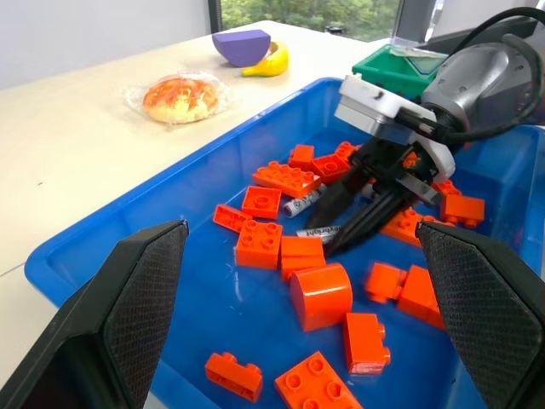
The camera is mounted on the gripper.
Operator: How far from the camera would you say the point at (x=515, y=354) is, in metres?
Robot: Roughly 0.062 metres from the viewpoint.
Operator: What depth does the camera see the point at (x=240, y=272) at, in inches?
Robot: 9.8 inches or so.
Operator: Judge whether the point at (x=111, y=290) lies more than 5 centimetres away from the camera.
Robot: Yes.
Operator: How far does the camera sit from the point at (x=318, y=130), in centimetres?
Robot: I'd say 40.2 centimetres.
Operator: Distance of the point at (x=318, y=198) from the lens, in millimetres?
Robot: Its depth is about 294 millimetres.
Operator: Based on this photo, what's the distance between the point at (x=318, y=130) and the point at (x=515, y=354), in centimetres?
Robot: Estimated: 36.0 centimetres.
